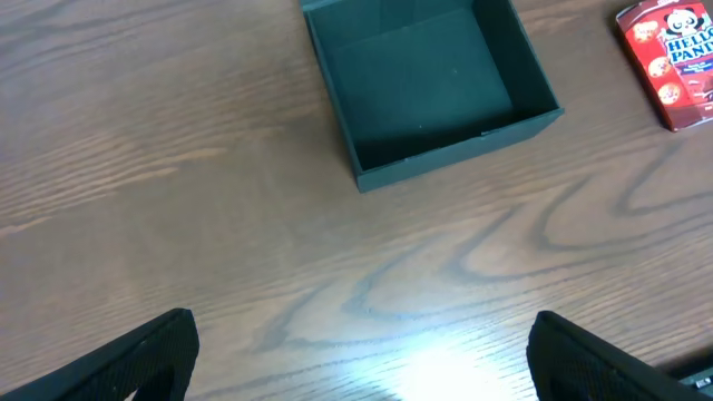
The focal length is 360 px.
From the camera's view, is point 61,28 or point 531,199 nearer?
point 531,199

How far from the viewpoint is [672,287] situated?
1.218 feet

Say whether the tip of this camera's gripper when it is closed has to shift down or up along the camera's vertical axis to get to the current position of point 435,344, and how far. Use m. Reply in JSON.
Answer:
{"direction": "down", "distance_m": 0.115}

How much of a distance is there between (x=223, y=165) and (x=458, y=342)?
32.3 cm

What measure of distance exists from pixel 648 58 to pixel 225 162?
1.569 feet

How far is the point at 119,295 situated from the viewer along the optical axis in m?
0.397

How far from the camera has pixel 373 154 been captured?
411 mm

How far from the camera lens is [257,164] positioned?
1.364ft

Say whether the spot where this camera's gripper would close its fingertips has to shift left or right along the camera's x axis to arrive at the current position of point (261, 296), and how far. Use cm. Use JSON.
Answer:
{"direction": "left", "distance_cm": 10.5}

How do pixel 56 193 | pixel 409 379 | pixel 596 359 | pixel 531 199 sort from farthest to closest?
1. pixel 56 193
2. pixel 531 199
3. pixel 409 379
4. pixel 596 359

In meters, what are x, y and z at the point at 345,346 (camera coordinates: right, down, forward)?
(-0.015, 0.152, 0.377)

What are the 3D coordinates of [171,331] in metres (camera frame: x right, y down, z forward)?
(-0.044, 0.030, 0.084)

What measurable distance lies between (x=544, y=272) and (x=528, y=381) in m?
0.111

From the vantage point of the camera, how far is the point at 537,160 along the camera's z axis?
0.401 meters

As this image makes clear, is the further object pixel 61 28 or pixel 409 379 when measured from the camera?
pixel 61 28

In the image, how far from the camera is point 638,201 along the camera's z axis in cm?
38.8

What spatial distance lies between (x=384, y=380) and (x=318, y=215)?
186 mm

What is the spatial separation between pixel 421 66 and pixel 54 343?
0.516 metres

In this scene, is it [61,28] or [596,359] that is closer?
[596,359]

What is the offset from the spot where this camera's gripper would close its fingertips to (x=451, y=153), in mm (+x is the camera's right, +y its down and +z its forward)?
(89, -80, 251)

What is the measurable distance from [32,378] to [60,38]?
0.406 meters

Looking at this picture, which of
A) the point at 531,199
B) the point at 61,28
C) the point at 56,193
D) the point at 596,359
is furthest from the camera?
the point at 61,28

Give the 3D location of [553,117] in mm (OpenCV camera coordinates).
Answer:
(180, -78, 336)

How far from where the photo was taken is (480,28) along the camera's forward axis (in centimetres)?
42.9

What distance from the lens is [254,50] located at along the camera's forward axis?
441 millimetres

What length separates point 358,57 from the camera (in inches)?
17.01

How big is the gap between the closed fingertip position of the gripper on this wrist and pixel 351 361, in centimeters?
30.9
